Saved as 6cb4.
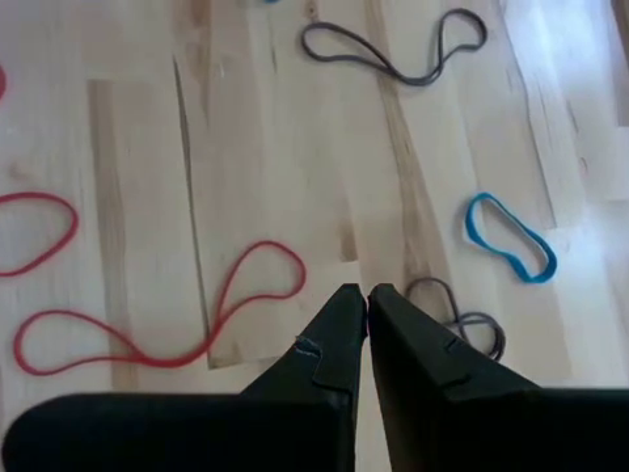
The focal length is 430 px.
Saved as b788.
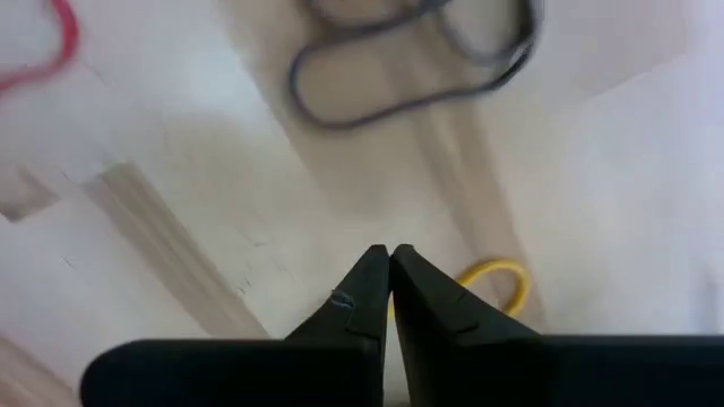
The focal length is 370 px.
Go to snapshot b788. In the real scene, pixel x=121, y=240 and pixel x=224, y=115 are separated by 2.1 inches, point to point.
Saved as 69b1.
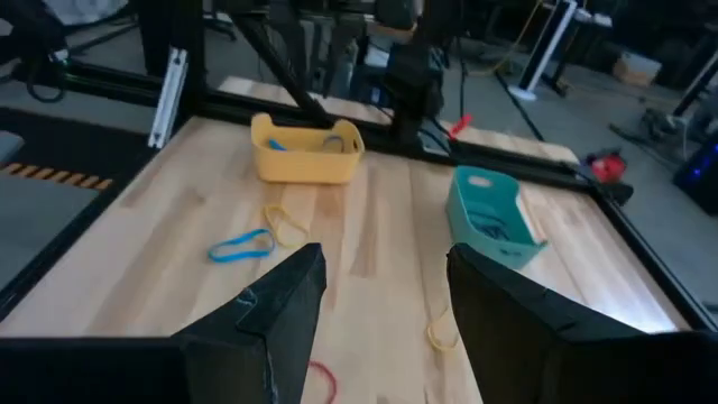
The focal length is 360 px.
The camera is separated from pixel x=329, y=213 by 19.2 inches.
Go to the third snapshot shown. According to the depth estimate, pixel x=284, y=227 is 17.7 inches from the camera.
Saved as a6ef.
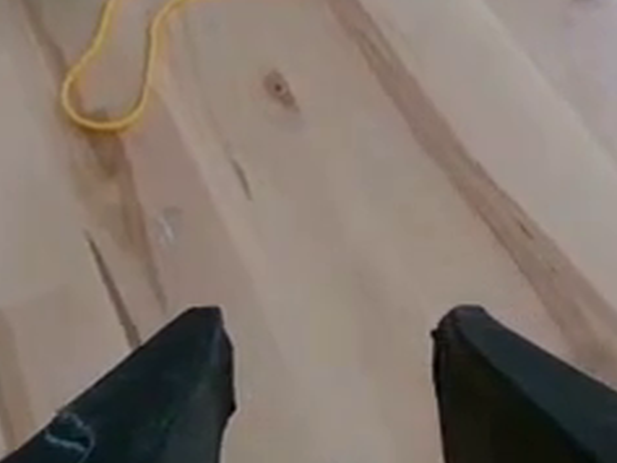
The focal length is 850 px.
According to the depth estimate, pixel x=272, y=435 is 9.6 inches from the camera.
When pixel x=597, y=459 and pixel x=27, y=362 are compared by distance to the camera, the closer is pixel x=597, y=459.
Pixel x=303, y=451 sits 9.5 inches from the camera.
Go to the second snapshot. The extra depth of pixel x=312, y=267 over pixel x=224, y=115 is 0.9 inches.
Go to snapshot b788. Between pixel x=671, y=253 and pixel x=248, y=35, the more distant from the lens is pixel x=671, y=253.
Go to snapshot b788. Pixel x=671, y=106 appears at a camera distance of 4.9 inches.
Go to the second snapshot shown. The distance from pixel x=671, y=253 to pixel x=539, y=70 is 3.9 inches.
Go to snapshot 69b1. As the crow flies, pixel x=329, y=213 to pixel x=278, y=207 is 2.6 inches.
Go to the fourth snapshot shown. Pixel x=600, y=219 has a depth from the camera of 11.2 inches.
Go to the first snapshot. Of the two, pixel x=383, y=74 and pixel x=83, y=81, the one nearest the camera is pixel x=83, y=81.
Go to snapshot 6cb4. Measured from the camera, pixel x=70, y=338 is 7.9 inches away.
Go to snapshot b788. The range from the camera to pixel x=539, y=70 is 4.5 inches.
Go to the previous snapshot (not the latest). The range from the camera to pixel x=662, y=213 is 99.2 inches.
